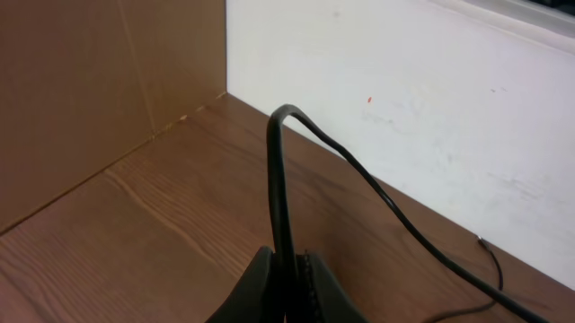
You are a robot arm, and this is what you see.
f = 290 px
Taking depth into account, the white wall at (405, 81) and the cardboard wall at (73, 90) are fifty-three centimetres apart.
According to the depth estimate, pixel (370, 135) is sixty centimetres from the camera.
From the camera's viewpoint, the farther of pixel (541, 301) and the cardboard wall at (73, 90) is pixel (541, 301).
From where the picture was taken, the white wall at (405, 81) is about forty-nine centimetres away.
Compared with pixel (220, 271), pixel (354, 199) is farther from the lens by fourteen centimetres.
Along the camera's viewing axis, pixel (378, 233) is fifty-six centimetres out.
